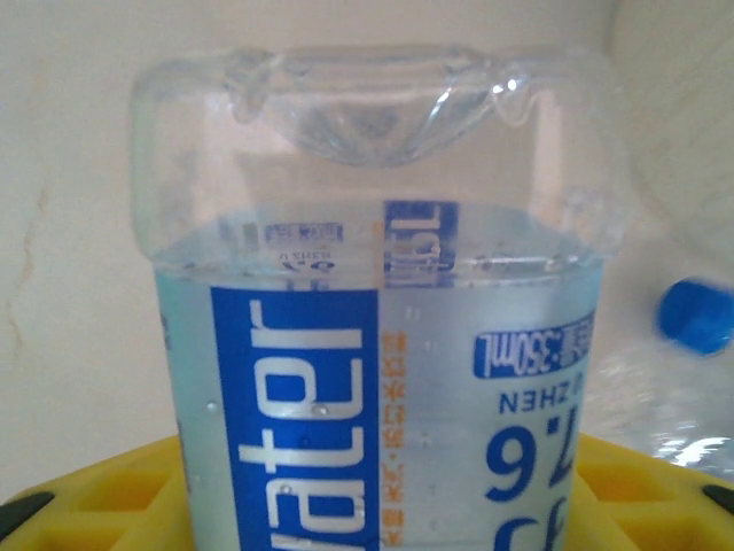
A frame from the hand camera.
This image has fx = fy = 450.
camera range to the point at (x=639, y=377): 22.1cm
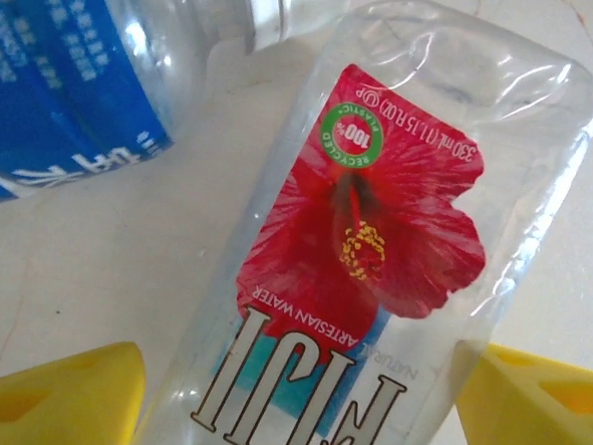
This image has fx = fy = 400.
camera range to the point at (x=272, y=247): 7.2cm
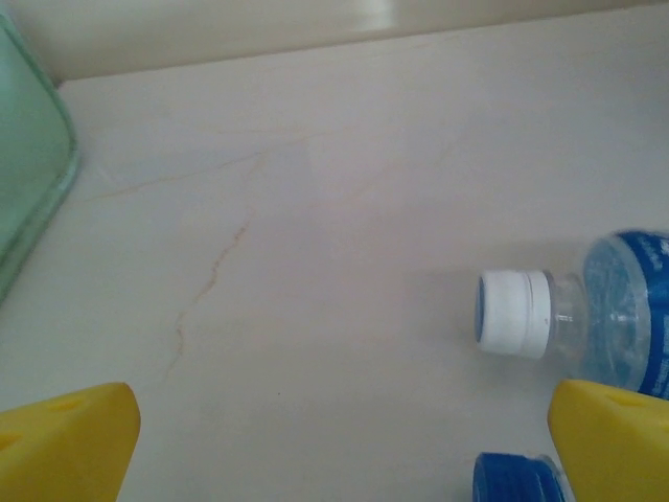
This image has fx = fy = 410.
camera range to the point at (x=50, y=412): 7.7cm
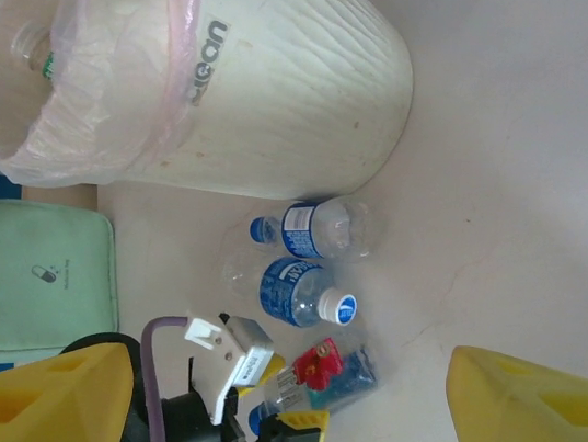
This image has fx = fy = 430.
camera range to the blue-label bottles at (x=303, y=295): 40.8cm
